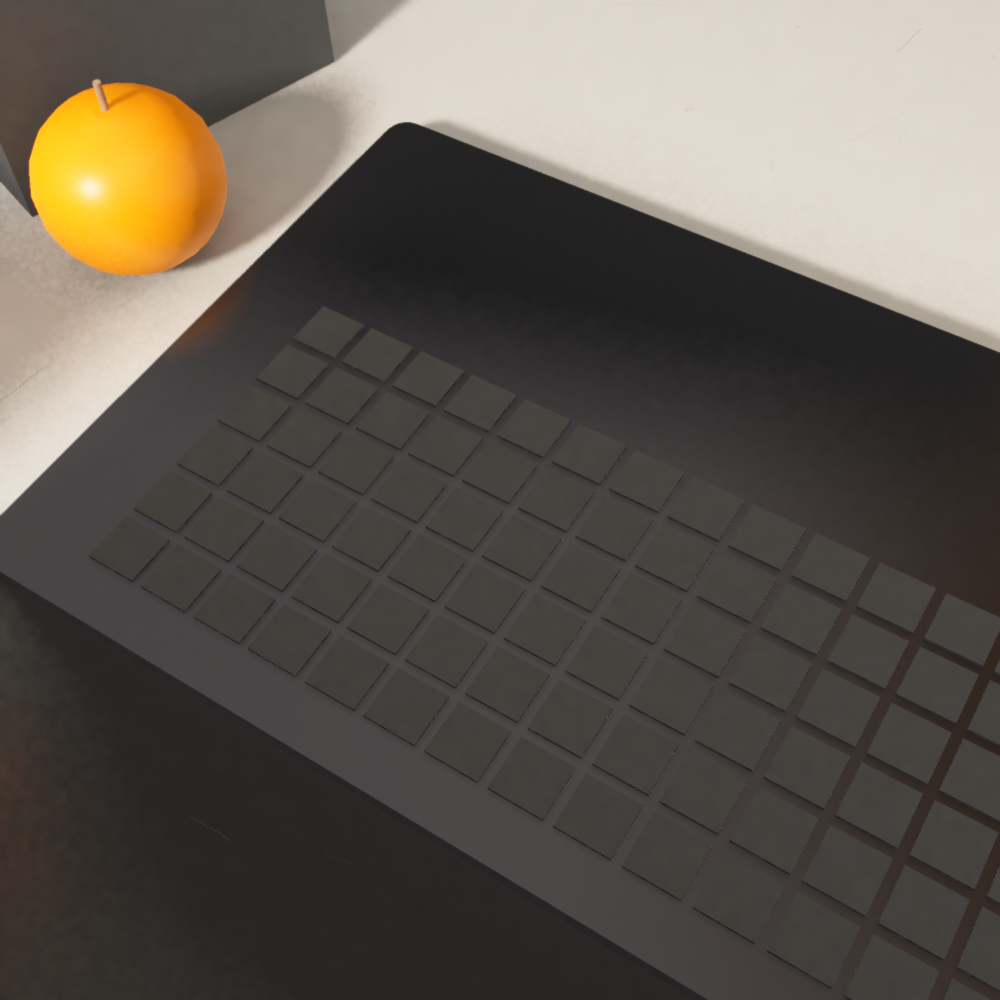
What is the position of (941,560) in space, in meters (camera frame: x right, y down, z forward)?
(0.121, 0.017, 0.360)

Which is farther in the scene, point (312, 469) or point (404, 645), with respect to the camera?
point (312, 469)

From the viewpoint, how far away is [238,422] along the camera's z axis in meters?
0.395

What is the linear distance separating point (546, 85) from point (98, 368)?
0.203 m

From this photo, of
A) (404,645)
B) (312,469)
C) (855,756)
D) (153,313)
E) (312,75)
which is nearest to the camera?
(855,756)

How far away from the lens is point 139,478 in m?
0.386

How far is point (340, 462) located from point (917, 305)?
7.74 inches

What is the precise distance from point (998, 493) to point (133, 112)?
0.286m

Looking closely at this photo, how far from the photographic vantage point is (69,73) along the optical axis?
0.442 metres

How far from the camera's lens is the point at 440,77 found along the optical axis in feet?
1.665

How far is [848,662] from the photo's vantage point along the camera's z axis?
342 mm

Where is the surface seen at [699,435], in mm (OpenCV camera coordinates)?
(59, -19, 388)

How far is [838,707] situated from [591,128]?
250 mm

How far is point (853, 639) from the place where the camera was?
0.346m

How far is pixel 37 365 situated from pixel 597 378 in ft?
0.601

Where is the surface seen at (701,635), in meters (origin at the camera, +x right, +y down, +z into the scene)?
(0.053, 0.036, 0.348)

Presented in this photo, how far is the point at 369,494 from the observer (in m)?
0.380

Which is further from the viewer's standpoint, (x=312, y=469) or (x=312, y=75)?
(x=312, y=75)

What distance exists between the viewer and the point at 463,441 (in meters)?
0.388

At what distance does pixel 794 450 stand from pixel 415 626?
0.123m

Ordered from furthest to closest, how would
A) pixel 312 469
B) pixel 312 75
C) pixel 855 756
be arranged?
1. pixel 312 75
2. pixel 312 469
3. pixel 855 756

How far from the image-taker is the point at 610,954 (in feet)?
0.951

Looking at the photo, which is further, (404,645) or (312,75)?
(312,75)
